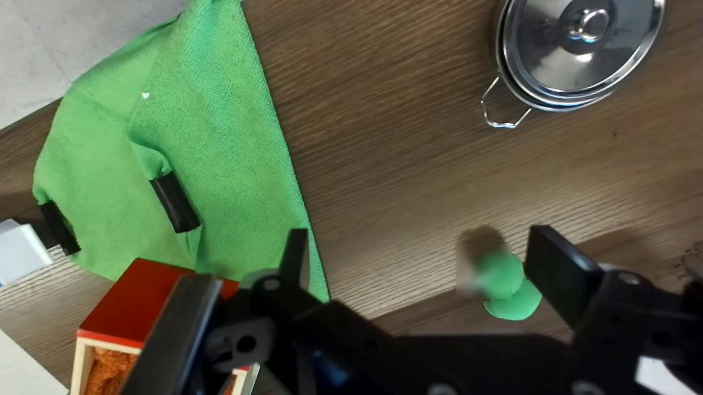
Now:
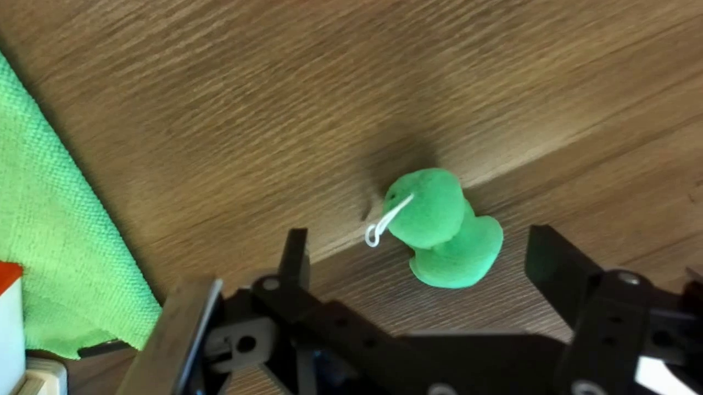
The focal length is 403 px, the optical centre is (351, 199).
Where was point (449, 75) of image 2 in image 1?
[516, 205]
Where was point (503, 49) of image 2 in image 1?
[546, 194]
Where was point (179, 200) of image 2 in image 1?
[357, 260]
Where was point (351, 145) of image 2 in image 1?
[458, 237]
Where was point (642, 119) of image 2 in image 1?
[623, 232]
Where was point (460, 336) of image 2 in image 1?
on the gripper
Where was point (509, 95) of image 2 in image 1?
[548, 216]
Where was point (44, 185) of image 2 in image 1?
hidden
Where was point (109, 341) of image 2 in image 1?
hidden
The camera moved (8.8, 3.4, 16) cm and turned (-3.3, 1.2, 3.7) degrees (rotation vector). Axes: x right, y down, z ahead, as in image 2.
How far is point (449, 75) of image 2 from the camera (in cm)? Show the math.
Match in image 1: (516, 205)
Lens distortion: small
With the camera's turn undone = (516, 205) rotated by (3.3, -1.2, -3.7) degrees = (506, 172)
Parallax in y = 172 - 75 = 97 px
Pixels from centre = 172 - 199 = -27 px
Depth = (focal length * move down - pixels from centre * move ahead) / parallax = (403 * 3.4 - (-27) * 16) / 97 = (1370.2 - (-432)) / 97 = 1802.2 / 97 = 18.6 cm
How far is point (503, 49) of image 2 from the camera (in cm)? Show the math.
Match in image 1: (546, 194)
Lens distortion: small
With the camera's turn undone = (546, 194) rotated by (3.3, -1.2, -3.7) degrees = (535, 159)
Parallax in y = 159 - 49 = 110 px
Pixels from centre = 159 - 199 = -40 px
Depth = (focal length * move down - pixels from centre * move ahead) / parallax = (403 * 3.4 - (-40) * 16) / 110 = (1370.2 - (-640)) / 110 = 2010.2 / 110 = 18.3 cm
